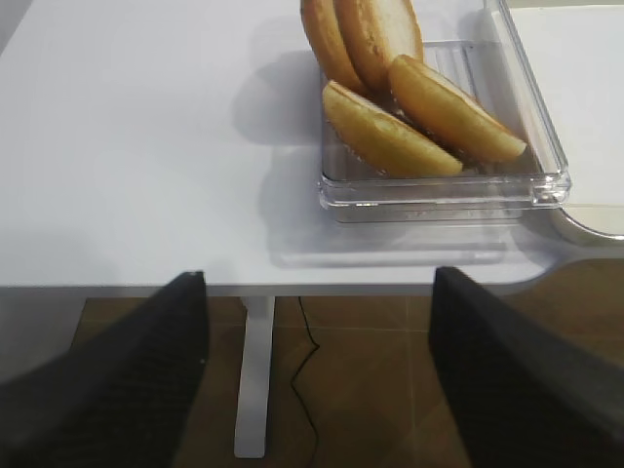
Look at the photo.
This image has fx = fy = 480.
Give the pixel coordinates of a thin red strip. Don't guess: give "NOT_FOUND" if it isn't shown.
NOT_FOUND
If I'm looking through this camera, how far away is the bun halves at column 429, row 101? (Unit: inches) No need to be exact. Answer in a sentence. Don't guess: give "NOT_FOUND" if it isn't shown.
From the viewpoint of this photo, the bun halves at column 429, row 101 is 10 in away.
